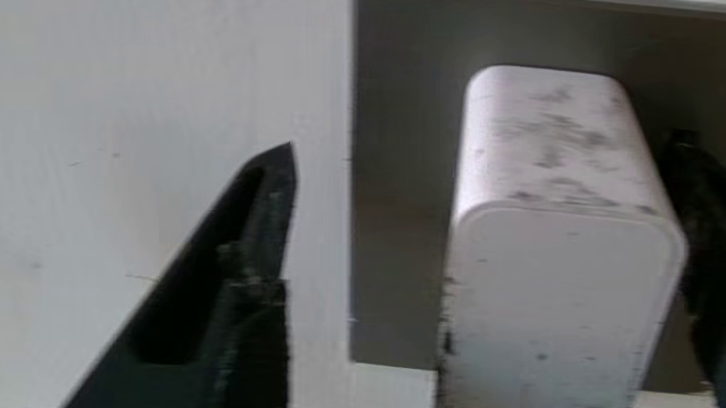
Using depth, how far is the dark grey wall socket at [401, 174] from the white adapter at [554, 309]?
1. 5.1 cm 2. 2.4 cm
1.
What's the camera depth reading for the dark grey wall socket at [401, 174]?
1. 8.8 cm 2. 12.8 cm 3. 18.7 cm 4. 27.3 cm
2.
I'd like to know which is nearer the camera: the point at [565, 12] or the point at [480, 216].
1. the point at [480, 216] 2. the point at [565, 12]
1.
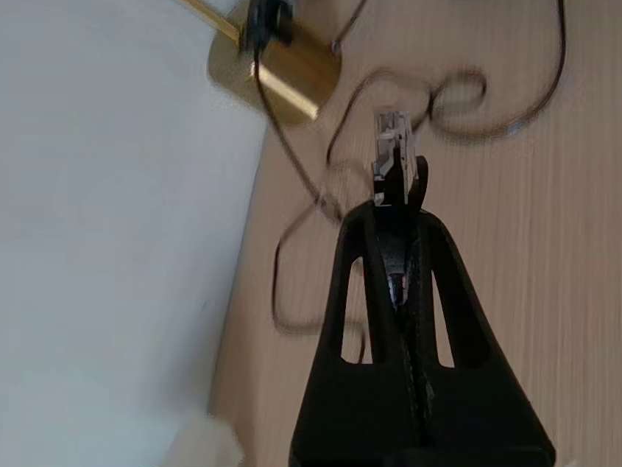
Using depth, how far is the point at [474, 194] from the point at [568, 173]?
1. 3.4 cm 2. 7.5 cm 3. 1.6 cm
2.
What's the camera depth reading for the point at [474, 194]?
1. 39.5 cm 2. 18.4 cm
1.
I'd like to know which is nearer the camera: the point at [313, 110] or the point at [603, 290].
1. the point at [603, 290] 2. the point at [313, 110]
1.
